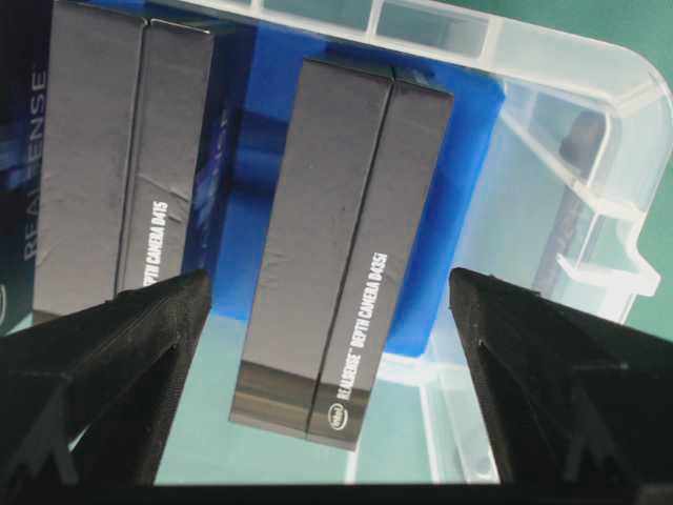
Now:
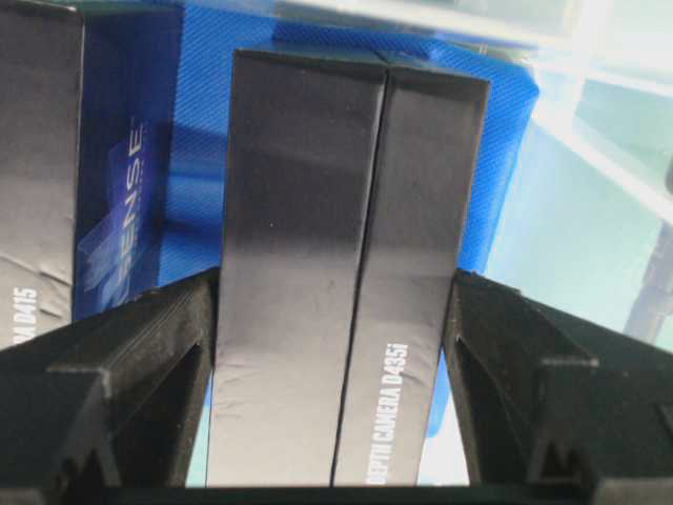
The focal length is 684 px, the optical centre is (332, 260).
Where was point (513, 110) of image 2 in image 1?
[481, 110]
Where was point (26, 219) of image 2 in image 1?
[167, 158]
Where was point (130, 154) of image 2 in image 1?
[222, 125]
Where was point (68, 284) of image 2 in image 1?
[188, 201]
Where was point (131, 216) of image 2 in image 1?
[217, 169]
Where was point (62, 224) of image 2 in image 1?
[188, 163]
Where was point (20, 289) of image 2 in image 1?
[157, 202]
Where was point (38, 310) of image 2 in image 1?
[167, 217]
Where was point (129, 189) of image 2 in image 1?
[219, 149]
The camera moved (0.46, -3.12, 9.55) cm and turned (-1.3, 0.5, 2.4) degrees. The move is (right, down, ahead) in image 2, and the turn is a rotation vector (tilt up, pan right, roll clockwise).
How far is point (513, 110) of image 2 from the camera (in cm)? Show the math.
Same point in image 1: (481, 110)
Lens distortion: small
Without the rotation = (481, 110) rotated by (1.3, -0.5, -2.4) degrees = (469, 88)
Parallax in x = 469 - 513 = -44 px
Pixels from centre = 469 - 332 = 137 px
Depth = (focal length * move right - pixels from centre * move ahead) / parallax = (684 * 0.46 - 137 * 9.55) / (-44) = (314.64 - 1308.35) / (-44) = -993.71 / (-44) = 22.6 cm
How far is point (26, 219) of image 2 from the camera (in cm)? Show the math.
Same point in image 1: (167, 158)
Lens distortion: small
Without the rotation = (167, 158) rotated by (1.3, -0.5, -2.4) degrees = (156, 149)
Parallax in x = 156 - 26 = 130 px
Pixels from centre = 156 - 332 = -176 px
Depth = (focal length * move right - pixels from centre * move ahead) / parallax = (684 * 0.46 - (-176) * 9.55) / 130 = (314.64 - (-1680.8)) / 130 = 1995.44 / 130 = 15.3 cm
